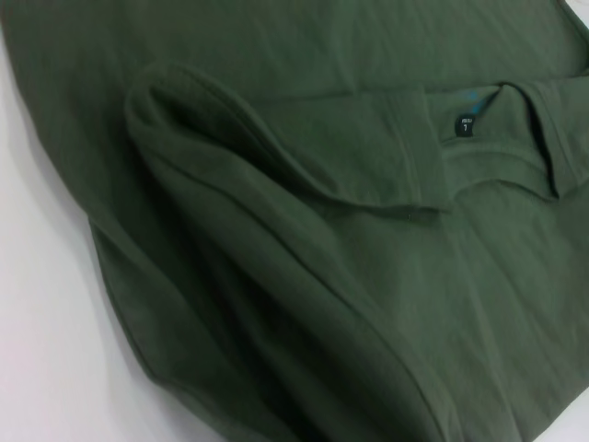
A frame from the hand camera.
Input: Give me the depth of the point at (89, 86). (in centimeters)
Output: about 21.8 centimeters
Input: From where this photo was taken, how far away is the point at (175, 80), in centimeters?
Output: about 22.8 centimeters
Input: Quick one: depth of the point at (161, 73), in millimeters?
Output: about 227 millimeters
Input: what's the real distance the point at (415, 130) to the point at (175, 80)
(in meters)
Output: about 0.126 meters
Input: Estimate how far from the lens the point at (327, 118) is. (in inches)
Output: about 10.3 inches
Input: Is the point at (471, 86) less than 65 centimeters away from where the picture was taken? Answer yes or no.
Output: yes
